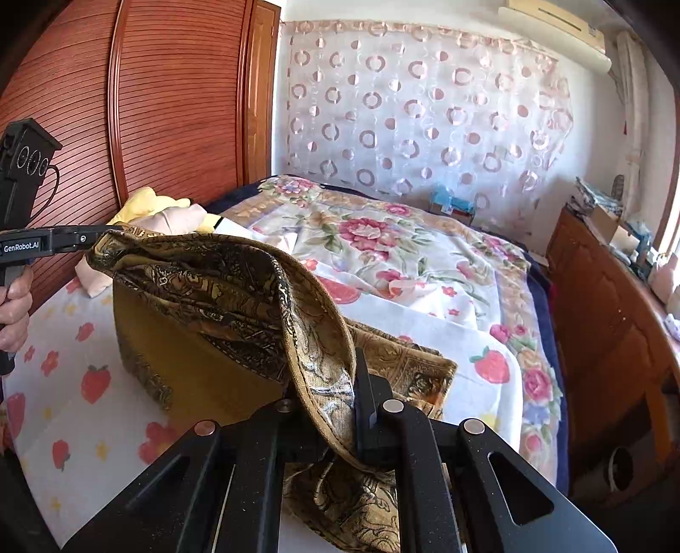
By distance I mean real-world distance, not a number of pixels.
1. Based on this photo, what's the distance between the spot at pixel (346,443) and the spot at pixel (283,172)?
Around 2456 millimetres, point to point.
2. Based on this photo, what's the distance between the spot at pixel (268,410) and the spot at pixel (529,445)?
Around 666 millimetres, point to point.
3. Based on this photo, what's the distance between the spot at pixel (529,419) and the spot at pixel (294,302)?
Around 698 millimetres, point to point.
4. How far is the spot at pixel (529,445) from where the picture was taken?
Around 422 millimetres.
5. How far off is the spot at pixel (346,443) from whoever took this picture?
That's 73 millimetres.
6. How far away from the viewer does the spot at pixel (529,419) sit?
477 millimetres or so.
